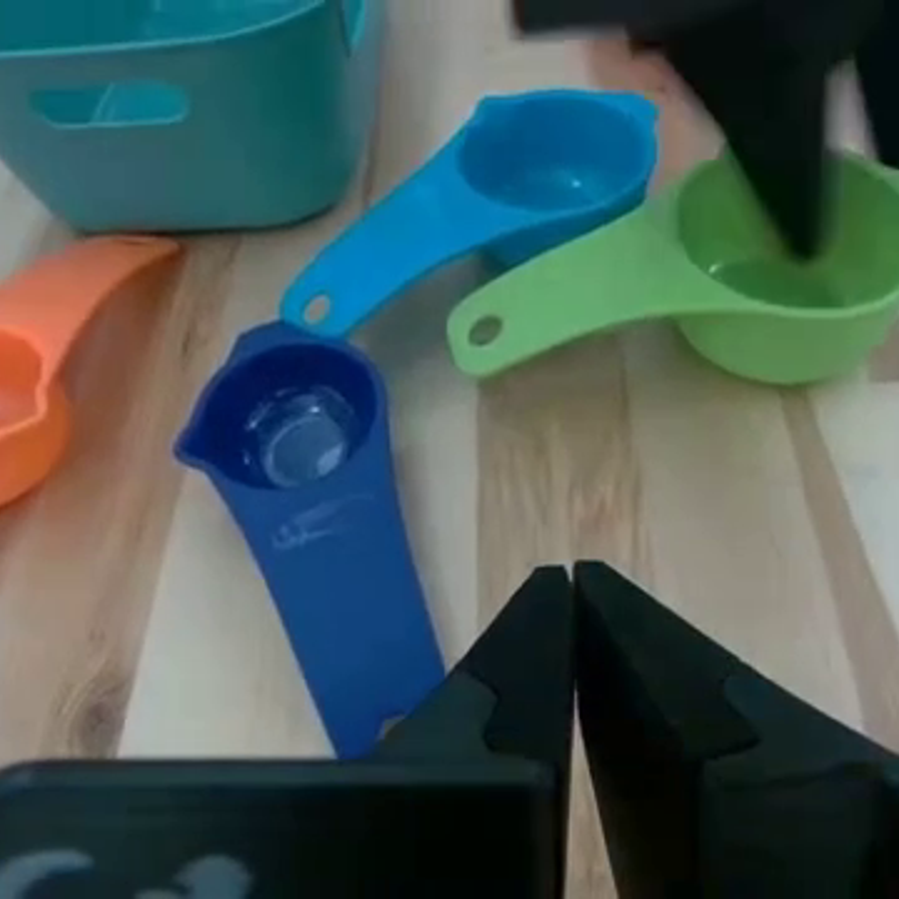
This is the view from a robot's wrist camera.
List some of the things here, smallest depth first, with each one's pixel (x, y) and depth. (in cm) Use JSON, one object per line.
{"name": "dark blue measuring scoop", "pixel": [293, 430], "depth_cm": 23.5}
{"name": "dark blue measuring scoop", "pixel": [533, 173], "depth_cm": 27.9}

